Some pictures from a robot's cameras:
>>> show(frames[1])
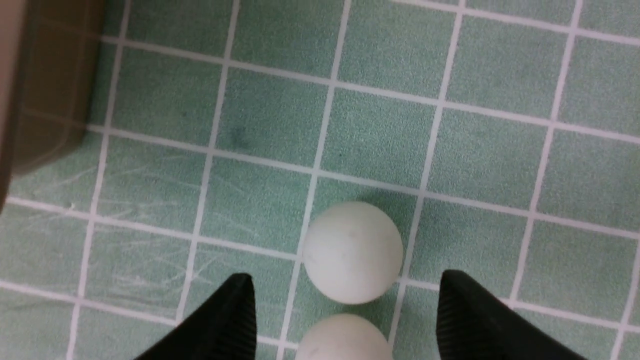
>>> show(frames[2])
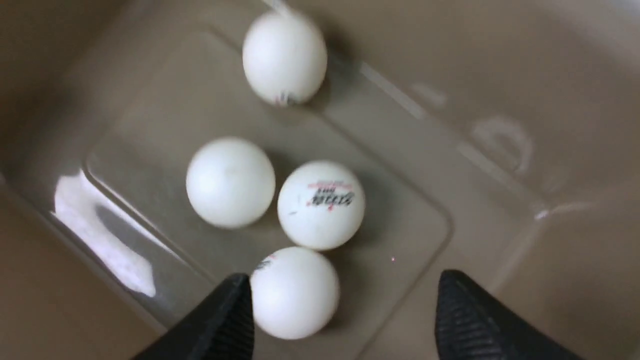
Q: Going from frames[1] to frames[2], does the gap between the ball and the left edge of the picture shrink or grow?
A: Shrink.
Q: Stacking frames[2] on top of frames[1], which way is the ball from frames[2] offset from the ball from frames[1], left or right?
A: Left.
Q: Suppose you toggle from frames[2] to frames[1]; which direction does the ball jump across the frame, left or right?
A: Right.
